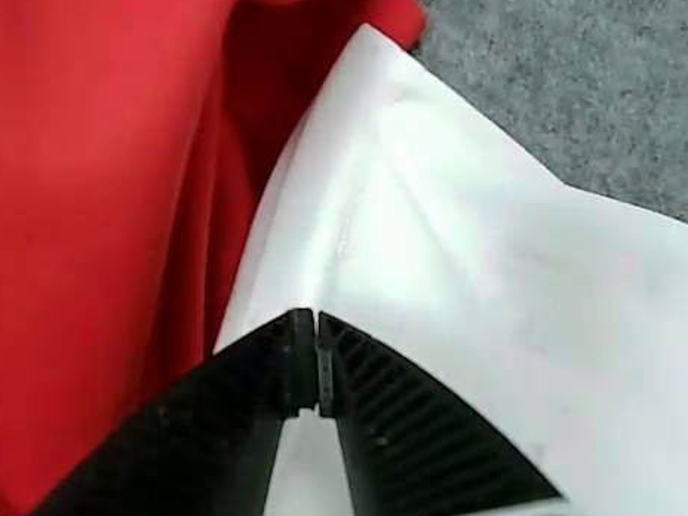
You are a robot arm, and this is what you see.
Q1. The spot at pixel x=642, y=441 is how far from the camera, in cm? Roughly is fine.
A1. approx. 17 centimetres

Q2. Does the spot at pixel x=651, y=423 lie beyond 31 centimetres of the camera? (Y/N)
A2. N

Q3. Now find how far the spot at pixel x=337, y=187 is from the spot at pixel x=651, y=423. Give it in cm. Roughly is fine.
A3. approx. 10 centimetres

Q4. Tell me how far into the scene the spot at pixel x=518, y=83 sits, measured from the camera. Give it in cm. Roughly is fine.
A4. approx. 19 centimetres

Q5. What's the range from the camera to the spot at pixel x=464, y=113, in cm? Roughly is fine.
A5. approx. 18 centimetres

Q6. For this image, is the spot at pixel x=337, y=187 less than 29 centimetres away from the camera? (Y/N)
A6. Y

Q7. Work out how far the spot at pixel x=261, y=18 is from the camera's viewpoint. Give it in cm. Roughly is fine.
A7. approx. 17 centimetres

